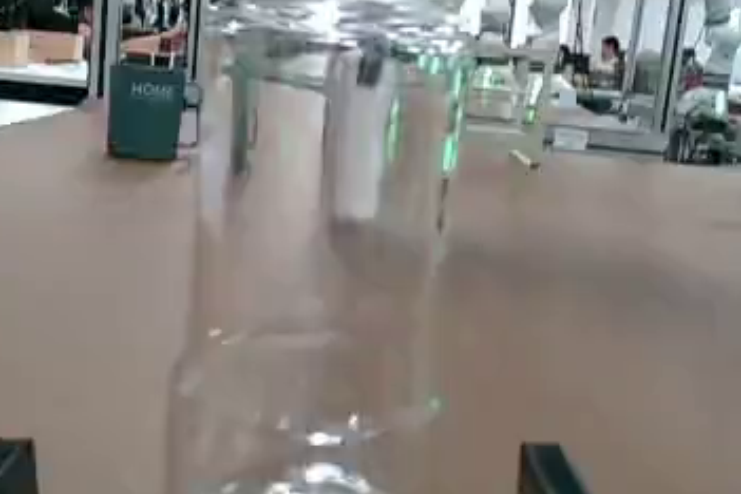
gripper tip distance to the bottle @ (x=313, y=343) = 2.3 cm
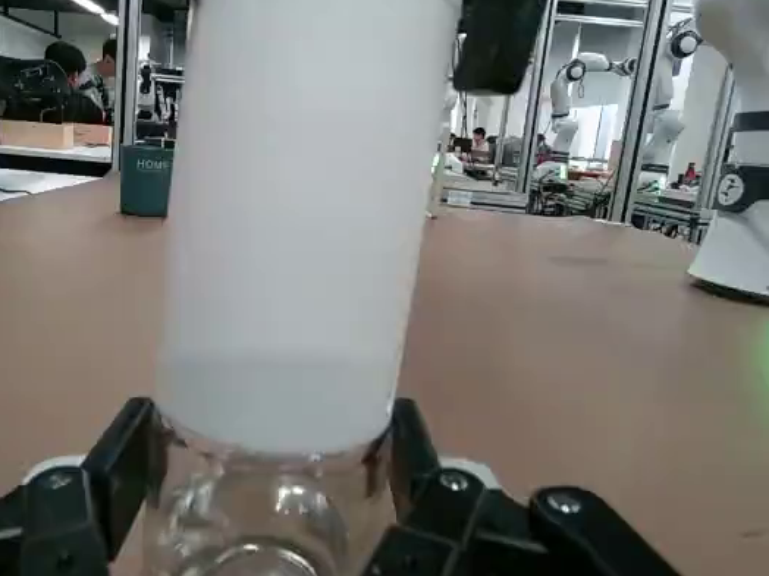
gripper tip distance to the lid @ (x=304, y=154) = 8.0 cm
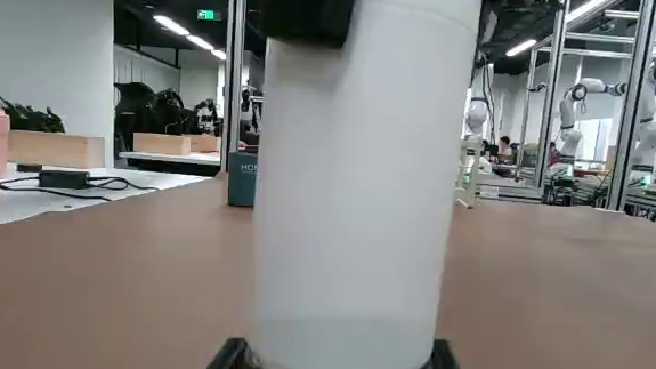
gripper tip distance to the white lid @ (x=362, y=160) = 7.7 cm
